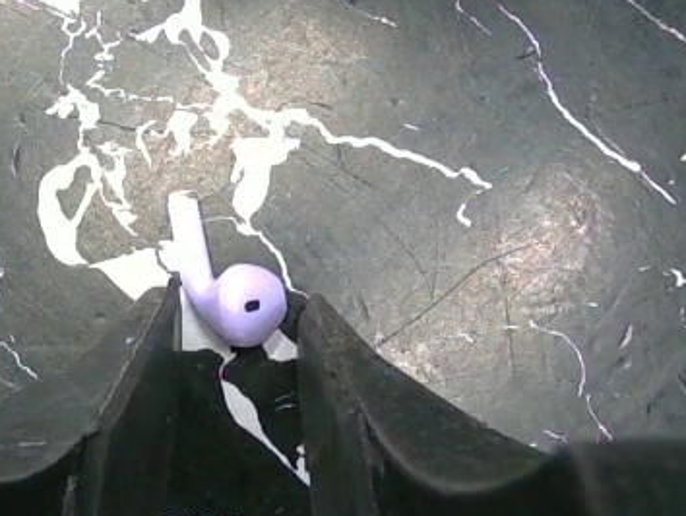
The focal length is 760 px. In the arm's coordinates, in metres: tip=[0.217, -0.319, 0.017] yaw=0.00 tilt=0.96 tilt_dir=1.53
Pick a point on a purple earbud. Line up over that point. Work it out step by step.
Purple earbud: at (241, 303)
Spot straight below the gripper: (236, 313)
Offset right in the image ≈ 0.001 m
Offset up in the image ≈ 0.002 m
Image right, in the arm's axes = (cos(yaw), sin(yaw)) = (cos(0.00), sin(0.00)) = (1.000, 0.000)
Image up, in the arm's axes = (-sin(yaw), cos(yaw)) = (0.000, 1.000)
Move = offset right × image right + offset up × image up = 0.001 × (1.000, 0.000) + 0.002 × (0.000, 1.000) = (0.001, 0.002) m
Goal = tip + move = (0.217, -0.319) + (0.001, 0.002) = (0.218, -0.317) m
Distance to move = √(0.001² + 0.002²) = 0.002 m
Already lined up (within 0.02 m)? 0.002 < 0.02, so yes
